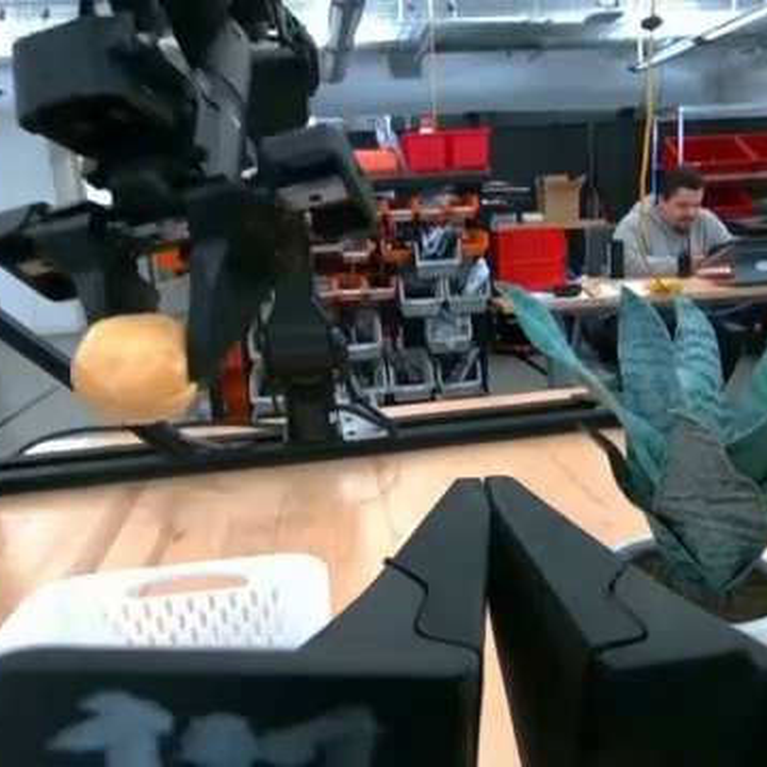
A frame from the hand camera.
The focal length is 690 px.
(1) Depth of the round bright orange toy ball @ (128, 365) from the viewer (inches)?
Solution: I'd say 10.2 inches.
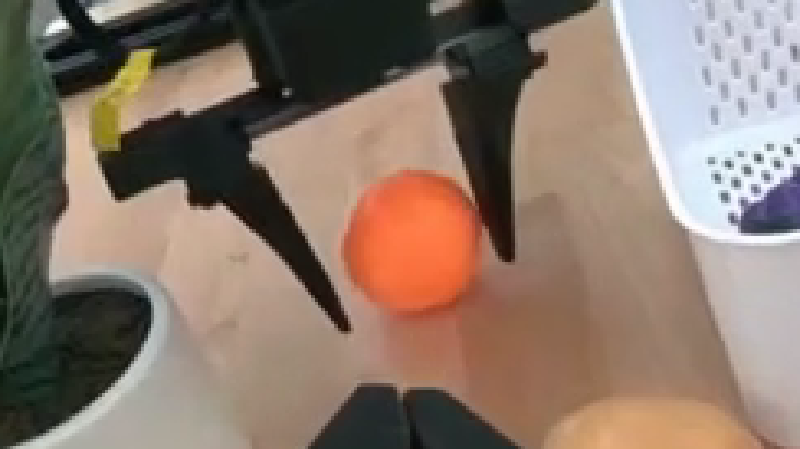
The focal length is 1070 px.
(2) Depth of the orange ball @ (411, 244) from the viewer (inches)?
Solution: I'd say 15.2 inches.
